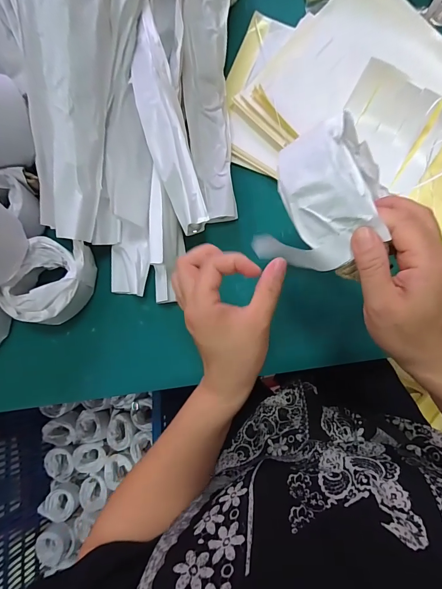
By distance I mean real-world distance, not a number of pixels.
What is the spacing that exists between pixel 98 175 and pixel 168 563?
1.198ft

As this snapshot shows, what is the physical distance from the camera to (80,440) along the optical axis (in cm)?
104.7

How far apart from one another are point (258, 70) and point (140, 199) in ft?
0.74

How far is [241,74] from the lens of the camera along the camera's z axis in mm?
453

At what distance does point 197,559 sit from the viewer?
0.650 ft

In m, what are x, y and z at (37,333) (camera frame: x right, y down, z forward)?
(-0.230, 0.052, 0.439)

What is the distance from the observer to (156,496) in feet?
0.96

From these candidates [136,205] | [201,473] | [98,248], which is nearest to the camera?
[201,473]

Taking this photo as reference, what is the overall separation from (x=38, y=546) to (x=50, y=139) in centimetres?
114.1

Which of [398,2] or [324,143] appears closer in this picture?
[324,143]

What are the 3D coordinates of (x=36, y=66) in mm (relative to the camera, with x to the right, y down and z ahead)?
(-181, -223, 378)

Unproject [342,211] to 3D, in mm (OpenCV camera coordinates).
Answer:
(81, -53, 230)

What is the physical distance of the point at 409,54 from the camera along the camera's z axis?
1.348ft

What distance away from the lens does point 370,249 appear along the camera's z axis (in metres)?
0.23

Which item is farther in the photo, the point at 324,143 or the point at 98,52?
the point at 98,52

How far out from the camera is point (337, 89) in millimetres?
424

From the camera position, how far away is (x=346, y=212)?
23.0 cm

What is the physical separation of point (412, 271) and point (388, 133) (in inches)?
10.21

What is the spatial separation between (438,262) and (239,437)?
1.136 feet

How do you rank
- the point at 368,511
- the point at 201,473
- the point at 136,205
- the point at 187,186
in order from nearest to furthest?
the point at 368,511, the point at 201,473, the point at 187,186, the point at 136,205

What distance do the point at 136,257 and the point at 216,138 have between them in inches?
6.73

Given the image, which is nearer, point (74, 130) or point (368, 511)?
point (368, 511)

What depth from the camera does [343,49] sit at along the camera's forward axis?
43.1 cm
